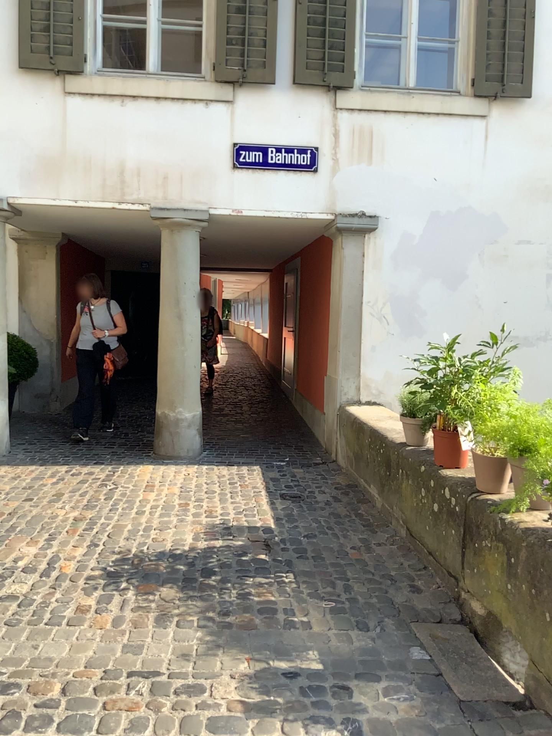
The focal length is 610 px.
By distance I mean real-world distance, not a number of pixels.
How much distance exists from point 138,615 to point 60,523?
4.29ft

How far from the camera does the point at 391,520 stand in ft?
13.5

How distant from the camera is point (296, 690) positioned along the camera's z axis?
7.61 feet

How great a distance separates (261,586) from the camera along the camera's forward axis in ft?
10.4

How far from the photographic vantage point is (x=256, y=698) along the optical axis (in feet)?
7.39

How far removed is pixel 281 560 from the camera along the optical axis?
3486 millimetres

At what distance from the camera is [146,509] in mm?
4238

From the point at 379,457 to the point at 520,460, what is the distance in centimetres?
165

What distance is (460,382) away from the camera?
133 inches

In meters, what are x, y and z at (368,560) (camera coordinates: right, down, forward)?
(0.52, 1.12, 3.53)

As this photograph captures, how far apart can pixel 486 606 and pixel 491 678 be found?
35cm

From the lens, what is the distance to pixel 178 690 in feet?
7.44

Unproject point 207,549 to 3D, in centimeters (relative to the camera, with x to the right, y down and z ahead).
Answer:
(-41, 108, 359)

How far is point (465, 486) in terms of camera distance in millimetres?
3004

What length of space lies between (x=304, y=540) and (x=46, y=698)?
191 cm

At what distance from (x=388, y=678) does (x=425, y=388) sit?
1579 millimetres

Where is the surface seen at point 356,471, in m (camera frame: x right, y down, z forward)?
(0.65, 0.86, 5.00)
